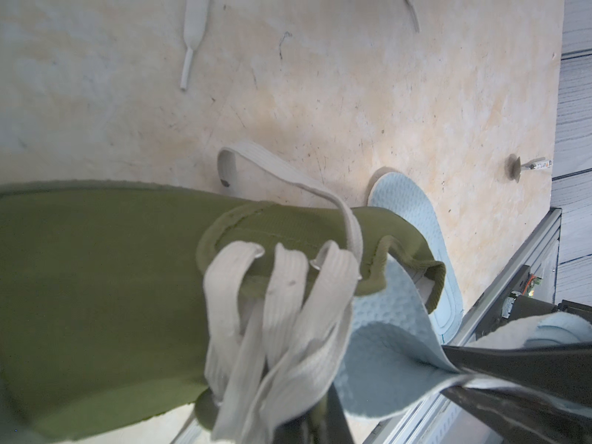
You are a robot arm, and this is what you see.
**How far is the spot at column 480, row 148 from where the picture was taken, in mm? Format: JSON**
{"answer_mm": 310}

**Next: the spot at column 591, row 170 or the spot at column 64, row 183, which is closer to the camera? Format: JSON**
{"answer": "spot at column 64, row 183"}

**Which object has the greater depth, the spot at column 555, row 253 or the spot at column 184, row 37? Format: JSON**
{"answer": "spot at column 555, row 253"}

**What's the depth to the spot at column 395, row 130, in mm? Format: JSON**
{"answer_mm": 224}

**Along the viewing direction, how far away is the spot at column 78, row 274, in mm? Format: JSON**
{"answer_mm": 109}

